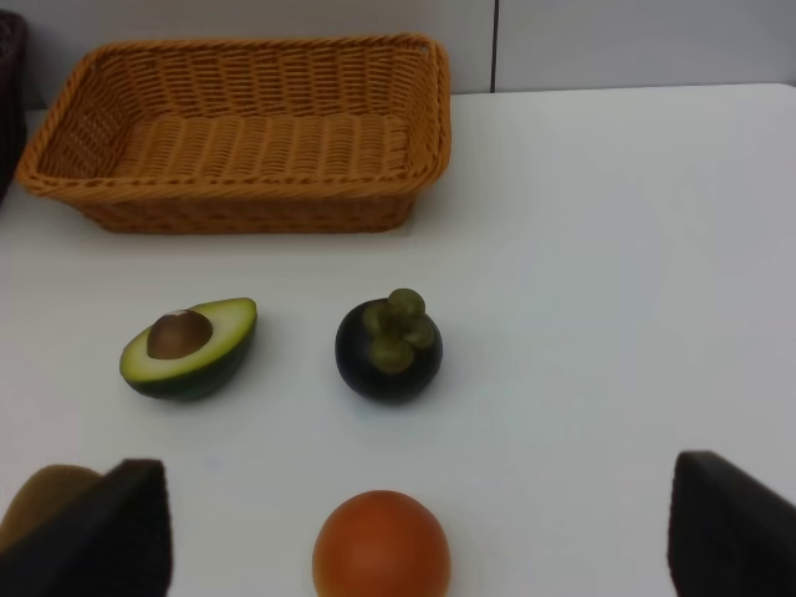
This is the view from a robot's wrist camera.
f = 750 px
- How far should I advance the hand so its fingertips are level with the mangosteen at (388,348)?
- 0.272 metres
